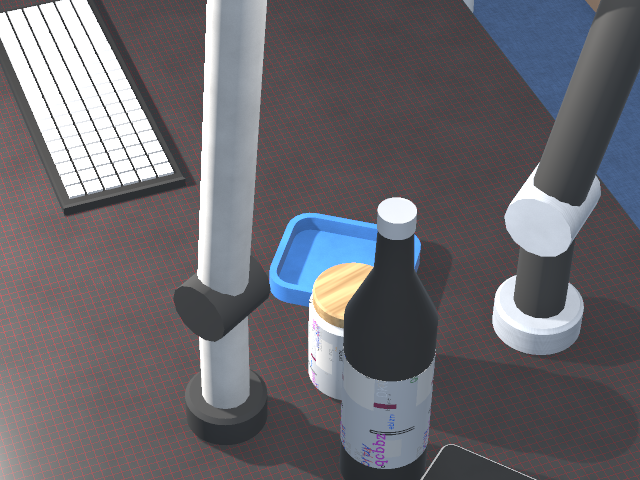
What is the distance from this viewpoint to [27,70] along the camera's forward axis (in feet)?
6.112

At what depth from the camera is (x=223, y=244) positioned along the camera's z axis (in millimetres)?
1338

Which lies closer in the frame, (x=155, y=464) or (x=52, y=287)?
(x=155, y=464)

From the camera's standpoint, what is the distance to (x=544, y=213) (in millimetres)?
1464

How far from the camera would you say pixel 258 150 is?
1793 millimetres

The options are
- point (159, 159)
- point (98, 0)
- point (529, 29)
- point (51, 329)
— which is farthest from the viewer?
point (529, 29)

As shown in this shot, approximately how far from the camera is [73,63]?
1.873m

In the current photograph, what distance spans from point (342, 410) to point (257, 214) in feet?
1.162

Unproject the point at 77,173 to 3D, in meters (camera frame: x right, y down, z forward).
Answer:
(-0.252, -0.069, 1.741)

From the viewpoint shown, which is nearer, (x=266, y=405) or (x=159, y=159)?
(x=266, y=405)

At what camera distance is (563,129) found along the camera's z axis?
141.4 cm

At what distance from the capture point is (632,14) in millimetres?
1306

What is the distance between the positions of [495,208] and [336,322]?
1.080 feet

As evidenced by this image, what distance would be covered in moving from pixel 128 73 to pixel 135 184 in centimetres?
18.9

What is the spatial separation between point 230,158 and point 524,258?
372 millimetres

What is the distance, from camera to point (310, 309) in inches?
58.76

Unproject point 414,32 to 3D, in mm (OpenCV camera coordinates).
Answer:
(110, -241, 1953)

